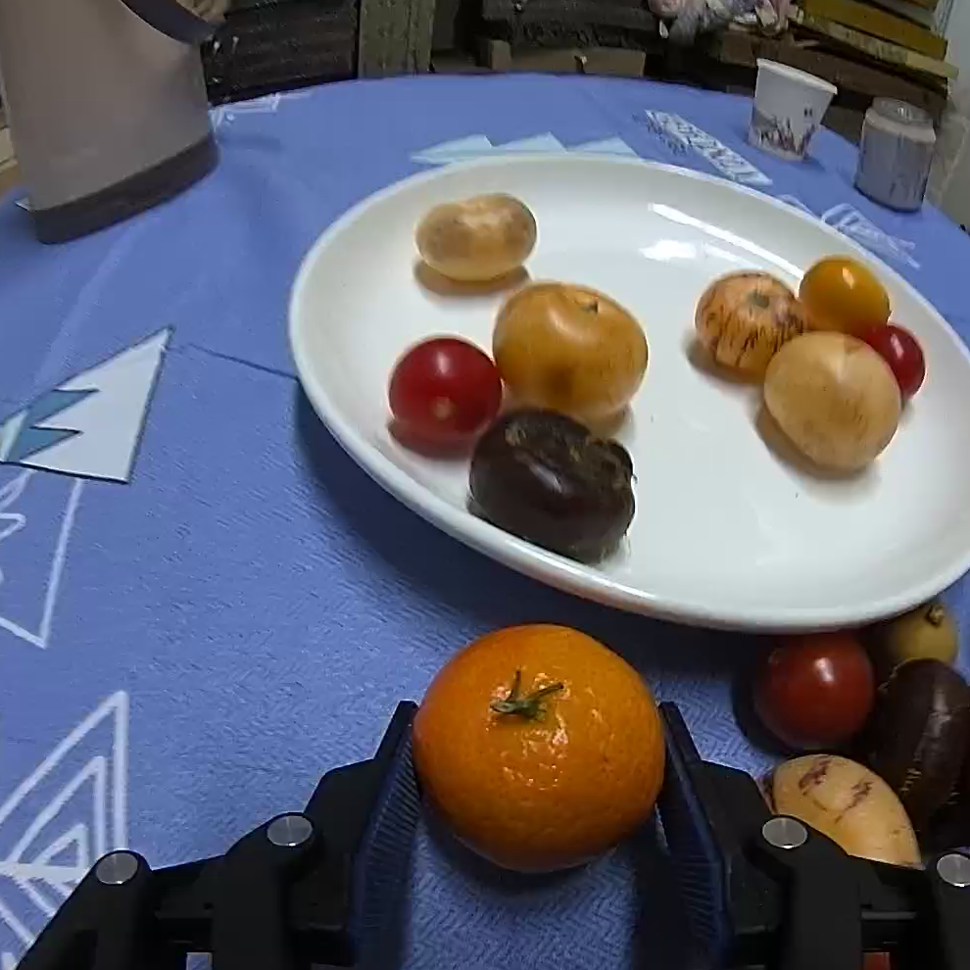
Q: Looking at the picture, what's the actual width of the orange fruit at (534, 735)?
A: It's about 4.1 cm across.
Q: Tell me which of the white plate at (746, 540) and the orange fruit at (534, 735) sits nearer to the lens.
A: I'd say the orange fruit.
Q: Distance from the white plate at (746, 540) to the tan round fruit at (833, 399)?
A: Estimated: 5.1 cm.
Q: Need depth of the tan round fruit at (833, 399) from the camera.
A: 15.8 cm, roughly.
